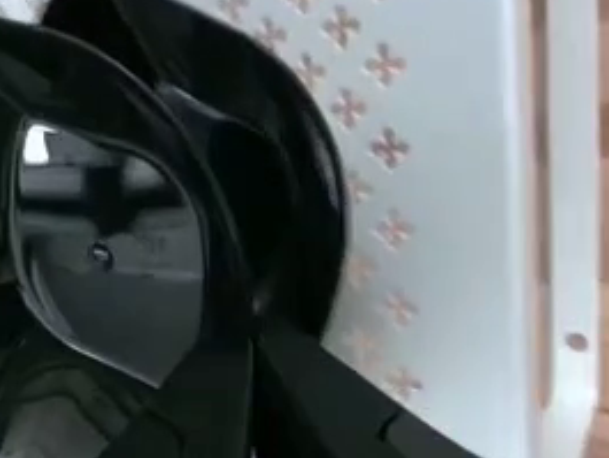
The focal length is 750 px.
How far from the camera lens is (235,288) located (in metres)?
0.113

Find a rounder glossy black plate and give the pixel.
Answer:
(93, 249)

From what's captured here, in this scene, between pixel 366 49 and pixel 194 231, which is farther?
pixel 366 49

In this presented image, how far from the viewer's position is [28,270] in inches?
4.88

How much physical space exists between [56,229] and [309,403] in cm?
6.2

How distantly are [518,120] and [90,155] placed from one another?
7.5 cm

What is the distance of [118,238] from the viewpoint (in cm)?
11.7

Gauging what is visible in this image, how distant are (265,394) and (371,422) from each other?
0.058ft

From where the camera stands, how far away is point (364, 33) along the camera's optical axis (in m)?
0.145

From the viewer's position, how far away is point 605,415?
0.276 metres

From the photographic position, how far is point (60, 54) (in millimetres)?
115

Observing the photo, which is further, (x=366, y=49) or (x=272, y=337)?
(x=366, y=49)

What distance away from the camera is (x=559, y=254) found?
0.270 m

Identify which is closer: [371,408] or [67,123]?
[371,408]

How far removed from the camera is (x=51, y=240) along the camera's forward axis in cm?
12.1

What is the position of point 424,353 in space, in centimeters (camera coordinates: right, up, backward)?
(2.3, -2.5, -15.4)

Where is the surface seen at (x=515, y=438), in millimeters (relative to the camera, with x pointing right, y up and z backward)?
(39, -39, -149)

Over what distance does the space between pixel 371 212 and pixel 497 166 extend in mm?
26
